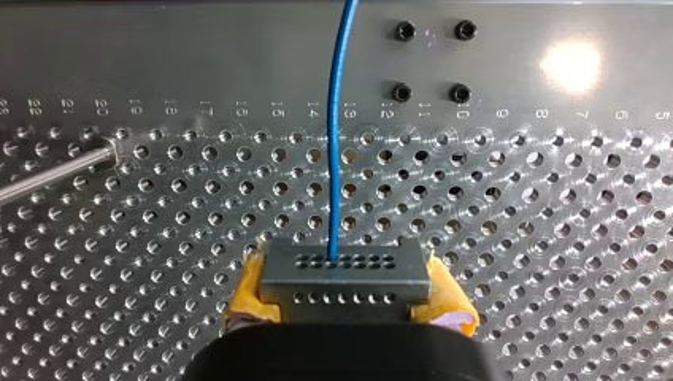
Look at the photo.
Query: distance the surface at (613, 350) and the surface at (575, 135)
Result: approx 13.8 cm
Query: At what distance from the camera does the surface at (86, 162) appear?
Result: The depth is 25.1 cm.
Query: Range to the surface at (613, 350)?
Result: The depth is 29.3 cm.
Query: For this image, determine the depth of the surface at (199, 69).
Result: Estimated at 25.8 cm.
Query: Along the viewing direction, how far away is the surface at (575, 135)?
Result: Maybe 25.3 cm.
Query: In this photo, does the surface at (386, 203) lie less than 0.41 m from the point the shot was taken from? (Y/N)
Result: Y
